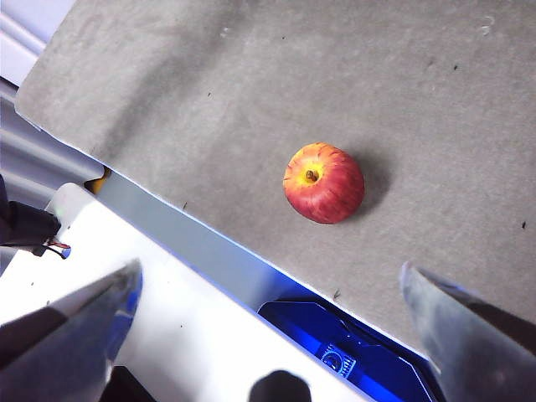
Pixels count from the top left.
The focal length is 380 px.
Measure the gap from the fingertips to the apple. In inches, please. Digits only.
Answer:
7.7
